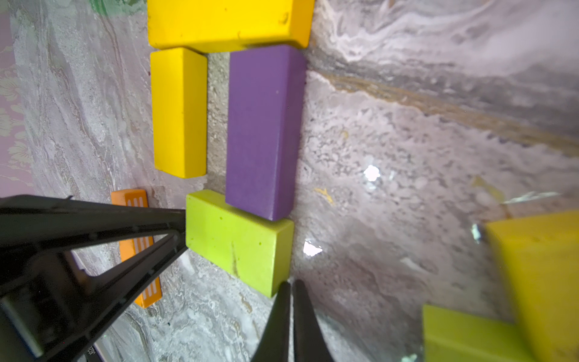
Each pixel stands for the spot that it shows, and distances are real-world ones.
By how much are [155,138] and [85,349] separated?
0.321 ft

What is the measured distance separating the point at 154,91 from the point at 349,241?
12.4cm

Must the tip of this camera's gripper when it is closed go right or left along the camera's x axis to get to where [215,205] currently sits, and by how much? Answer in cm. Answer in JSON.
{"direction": "left", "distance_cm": 3.7}

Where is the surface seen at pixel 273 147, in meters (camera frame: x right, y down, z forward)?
(-0.006, -0.011, 0.077)

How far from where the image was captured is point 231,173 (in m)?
0.090

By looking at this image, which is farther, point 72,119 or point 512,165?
point 72,119

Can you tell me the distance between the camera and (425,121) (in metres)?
0.064

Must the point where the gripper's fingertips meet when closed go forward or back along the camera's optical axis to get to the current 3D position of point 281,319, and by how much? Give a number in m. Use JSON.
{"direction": "back", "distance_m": 0.025}

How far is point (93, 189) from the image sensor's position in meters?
0.223

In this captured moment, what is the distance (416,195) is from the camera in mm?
68

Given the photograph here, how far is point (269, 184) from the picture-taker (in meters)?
0.080

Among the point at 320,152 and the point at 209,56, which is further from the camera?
the point at 209,56

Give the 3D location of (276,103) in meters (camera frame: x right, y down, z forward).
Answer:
(-0.005, -0.025, 0.073)

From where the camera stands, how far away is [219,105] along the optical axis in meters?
0.109

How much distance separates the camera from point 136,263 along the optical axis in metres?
0.114

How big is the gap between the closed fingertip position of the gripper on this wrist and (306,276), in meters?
0.010

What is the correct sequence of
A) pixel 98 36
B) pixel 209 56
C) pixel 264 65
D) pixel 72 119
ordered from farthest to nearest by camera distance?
pixel 72 119
pixel 98 36
pixel 209 56
pixel 264 65

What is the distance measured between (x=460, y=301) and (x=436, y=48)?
0.074 m

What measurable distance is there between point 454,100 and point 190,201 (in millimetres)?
117

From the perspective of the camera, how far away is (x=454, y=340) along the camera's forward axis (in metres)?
0.056

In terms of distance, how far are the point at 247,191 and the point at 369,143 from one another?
0.051 meters

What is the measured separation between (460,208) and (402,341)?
52mm

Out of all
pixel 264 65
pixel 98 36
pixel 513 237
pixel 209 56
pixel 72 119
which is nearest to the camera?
pixel 513 237

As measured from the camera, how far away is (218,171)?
4.58 inches

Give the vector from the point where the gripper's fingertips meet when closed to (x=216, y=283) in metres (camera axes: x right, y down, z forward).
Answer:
(-0.048, 0.013, 0.036)

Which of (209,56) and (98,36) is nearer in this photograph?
(209,56)

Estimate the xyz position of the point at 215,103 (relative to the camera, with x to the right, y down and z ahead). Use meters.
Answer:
(-0.040, -0.037, 0.110)
